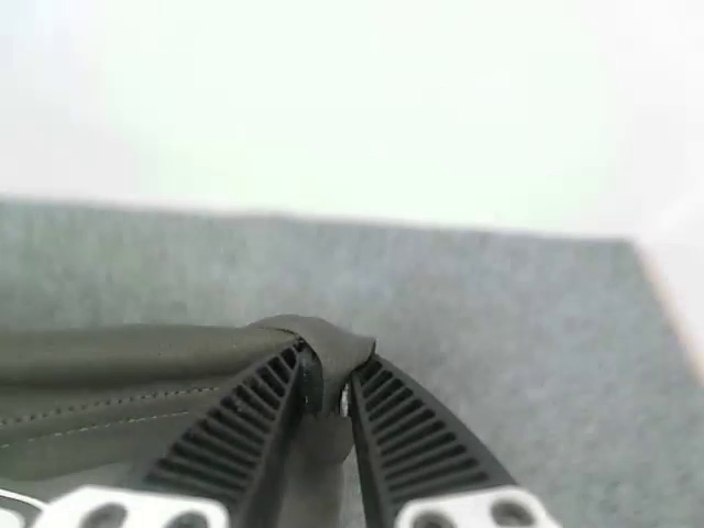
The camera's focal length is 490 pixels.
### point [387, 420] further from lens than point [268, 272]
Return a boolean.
false

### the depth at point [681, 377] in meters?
0.457

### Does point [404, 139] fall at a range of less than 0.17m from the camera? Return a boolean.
false

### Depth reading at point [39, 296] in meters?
0.364

